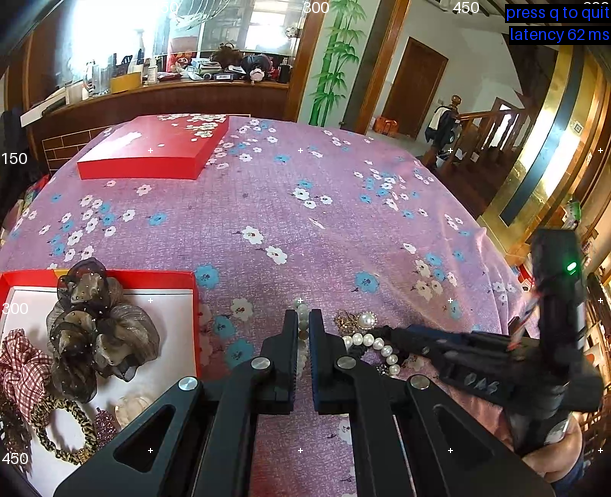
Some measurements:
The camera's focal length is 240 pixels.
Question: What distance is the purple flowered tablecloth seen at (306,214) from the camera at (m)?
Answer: 0.289 metres

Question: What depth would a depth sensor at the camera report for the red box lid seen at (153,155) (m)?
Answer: 0.262 metres

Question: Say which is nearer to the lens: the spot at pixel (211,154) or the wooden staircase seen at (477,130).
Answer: the spot at pixel (211,154)

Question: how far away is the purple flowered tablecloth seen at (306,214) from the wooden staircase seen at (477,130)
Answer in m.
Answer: 3.184 metres

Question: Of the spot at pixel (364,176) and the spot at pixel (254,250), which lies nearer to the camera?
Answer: the spot at pixel (254,250)

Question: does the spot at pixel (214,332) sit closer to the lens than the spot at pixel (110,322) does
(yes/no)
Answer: no

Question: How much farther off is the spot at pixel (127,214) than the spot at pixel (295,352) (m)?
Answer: 0.137 metres

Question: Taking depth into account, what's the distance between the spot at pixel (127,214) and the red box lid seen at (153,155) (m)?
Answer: 0.100 metres

